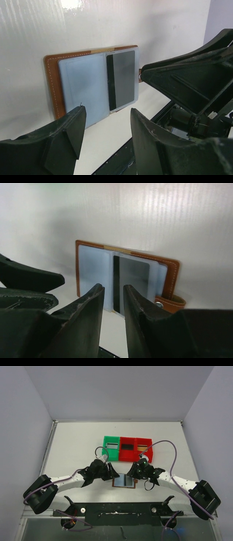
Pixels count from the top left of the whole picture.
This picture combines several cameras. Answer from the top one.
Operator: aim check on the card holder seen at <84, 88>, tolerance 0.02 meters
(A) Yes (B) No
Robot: (B)
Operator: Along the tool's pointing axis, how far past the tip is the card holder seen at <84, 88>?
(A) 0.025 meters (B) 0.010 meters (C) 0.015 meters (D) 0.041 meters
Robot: (D)
